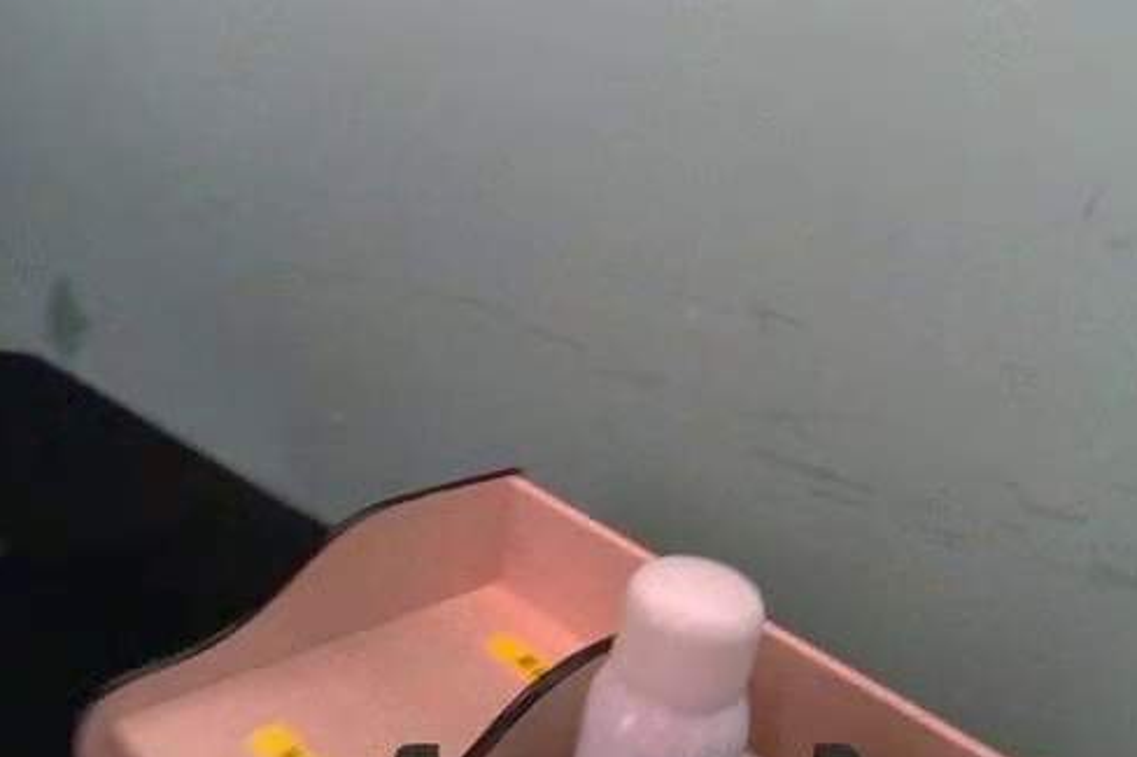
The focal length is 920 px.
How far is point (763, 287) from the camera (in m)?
0.39
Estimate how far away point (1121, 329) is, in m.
0.32
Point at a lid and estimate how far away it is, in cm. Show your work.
Position in the image: (690, 616)
Endpoints: (671, 703), (707, 559)
Span in the image = sqrt((707 - 671)**2 + (703 - 559)**2) = 148 px
True span ~ 3.8 cm
Distance = focal length * true span / span in the image = 920 * 3.8 / 148 = 23.6 cm
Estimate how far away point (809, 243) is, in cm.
37.3
